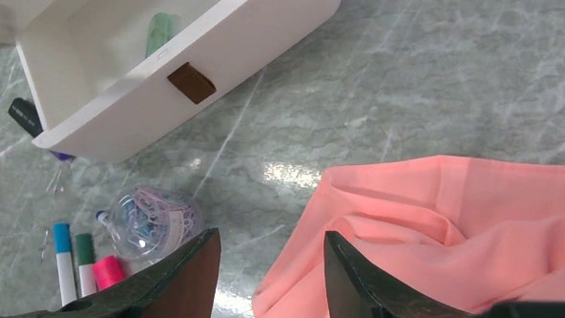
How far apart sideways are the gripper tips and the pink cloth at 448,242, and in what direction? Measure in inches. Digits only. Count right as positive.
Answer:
4
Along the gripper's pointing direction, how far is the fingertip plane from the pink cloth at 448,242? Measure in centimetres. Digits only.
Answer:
5
